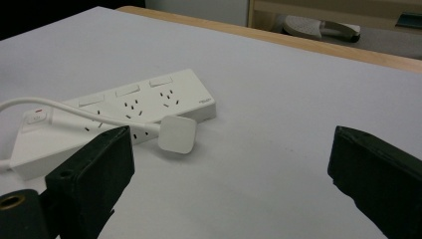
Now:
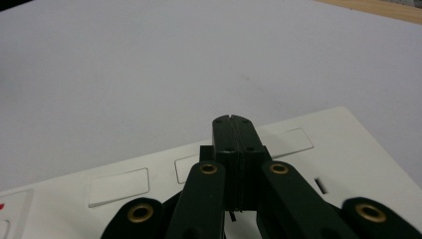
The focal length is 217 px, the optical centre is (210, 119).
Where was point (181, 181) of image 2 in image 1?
[118, 96]
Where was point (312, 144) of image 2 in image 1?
[172, 81]
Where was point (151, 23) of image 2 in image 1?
[106, 44]
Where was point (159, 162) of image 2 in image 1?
[109, 92]
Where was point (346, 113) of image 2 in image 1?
[190, 70]
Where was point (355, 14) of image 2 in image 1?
[224, 34]
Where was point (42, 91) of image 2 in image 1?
[40, 82]
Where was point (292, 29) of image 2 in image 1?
[188, 43]
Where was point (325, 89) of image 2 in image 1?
[196, 68]
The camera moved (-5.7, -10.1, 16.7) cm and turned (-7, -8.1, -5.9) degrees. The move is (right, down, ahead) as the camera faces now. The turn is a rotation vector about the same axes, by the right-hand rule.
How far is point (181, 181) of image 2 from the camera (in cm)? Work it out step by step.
Match in image 1: (118, 96)
Lens distortion: small
With the camera's turn undone = (118, 96) rotated by (7, 8.1, 5.9) degrees = (155, 63)
Parallax in y = 63 - 181 = -118 px
Pixels from centre = 63 - 119 = -56 px
Depth = (focal length * move down - pixels from centre * move ahead) / parallax = (217 * (-10.1) - (-56) * 16.7) / (-118) = (-2191.7 - (-935.2)) / (-118) = -1256.5 / (-118) = 10.6 cm
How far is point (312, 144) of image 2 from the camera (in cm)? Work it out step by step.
Match in image 1: (172, 81)
Lens distortion: small
With the camera's turn undone = (172, 81) rotated by (7, 8.1, 5.9) degrees = (208, 51)
Parallax in x = 208 - 312 = -104 px
Pixels from centre = 208 - 210 = -2 px
Depth = (focal length * move right - pixels from centre * move ahead) / parallax = (217 * (-5.7) - (-2) * 16.7) / (-104) = (-1236.9 - (-33.4)) / (-104) = -1203.5 / (-104) = 11.6 cm
